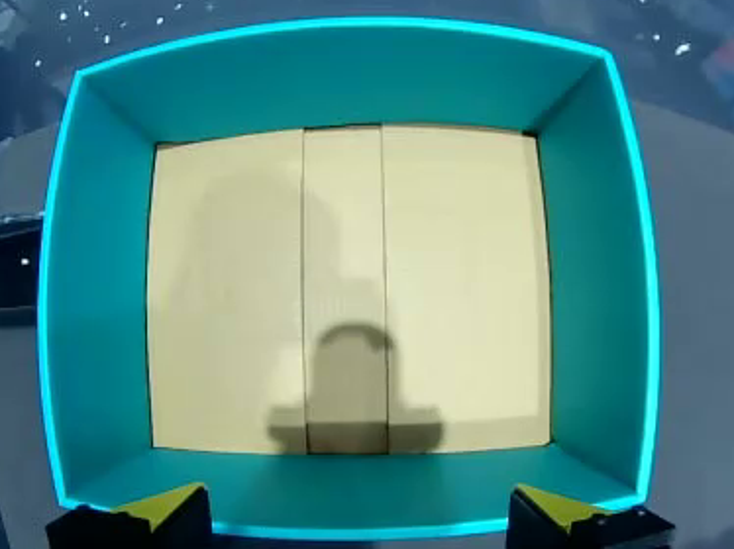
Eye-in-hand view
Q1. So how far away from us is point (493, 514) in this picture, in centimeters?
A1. Looks like 18.9 cm.

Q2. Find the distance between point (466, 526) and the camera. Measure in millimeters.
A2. That's 180 mm.

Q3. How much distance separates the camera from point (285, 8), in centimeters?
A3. About 37.9 cm.

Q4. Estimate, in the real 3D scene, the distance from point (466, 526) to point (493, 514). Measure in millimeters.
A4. Approximately 20 mm.

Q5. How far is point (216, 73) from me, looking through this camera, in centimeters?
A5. Approximately 25.8 cm.

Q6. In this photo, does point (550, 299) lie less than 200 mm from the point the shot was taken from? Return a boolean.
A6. false

